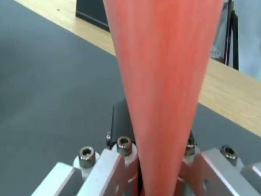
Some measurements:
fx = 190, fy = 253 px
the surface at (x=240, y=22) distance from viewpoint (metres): 2.04
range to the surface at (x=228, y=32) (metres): 2.05
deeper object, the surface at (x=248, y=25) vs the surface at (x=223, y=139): surface at (x=248, y=25)
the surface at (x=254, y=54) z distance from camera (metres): 2.03
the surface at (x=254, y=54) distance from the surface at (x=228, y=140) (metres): 2.26
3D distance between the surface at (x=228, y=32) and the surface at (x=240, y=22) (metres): 0.14
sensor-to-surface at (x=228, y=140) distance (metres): 0.19
